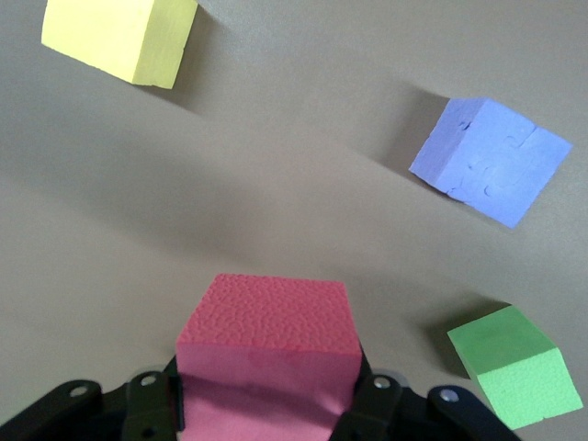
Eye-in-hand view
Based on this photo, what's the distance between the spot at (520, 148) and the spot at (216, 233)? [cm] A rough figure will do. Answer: 23
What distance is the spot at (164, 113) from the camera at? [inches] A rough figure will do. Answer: 11
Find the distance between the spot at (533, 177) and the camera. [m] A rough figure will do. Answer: 0.21
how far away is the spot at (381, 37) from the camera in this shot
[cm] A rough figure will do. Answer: 25
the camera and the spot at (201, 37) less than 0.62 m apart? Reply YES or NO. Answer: YES
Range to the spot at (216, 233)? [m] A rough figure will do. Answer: 0.30
